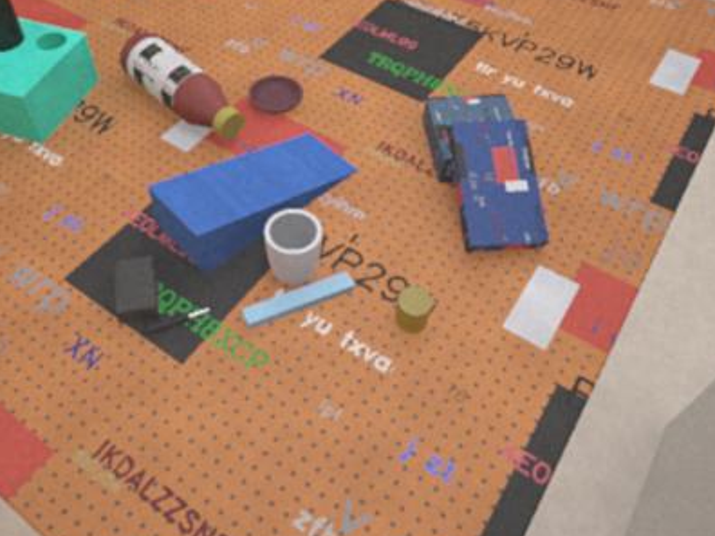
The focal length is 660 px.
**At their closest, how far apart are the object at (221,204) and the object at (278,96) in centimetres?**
3.4 centimetres

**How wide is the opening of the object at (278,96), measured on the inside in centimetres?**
5.2 centimetres

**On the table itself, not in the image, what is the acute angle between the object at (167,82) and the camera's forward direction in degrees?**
51°

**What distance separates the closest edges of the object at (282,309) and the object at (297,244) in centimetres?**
0.8 centimetres

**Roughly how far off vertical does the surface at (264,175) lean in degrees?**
74°

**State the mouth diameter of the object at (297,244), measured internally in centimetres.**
3.9 centimetres

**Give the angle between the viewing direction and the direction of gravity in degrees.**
35°

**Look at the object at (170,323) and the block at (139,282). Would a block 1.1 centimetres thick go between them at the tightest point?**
No

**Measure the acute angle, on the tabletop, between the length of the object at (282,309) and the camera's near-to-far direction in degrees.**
59°

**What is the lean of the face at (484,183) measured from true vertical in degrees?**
69°

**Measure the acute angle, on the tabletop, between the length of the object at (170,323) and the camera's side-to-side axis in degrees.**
25°

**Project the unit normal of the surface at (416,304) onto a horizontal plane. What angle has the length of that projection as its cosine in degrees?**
89°

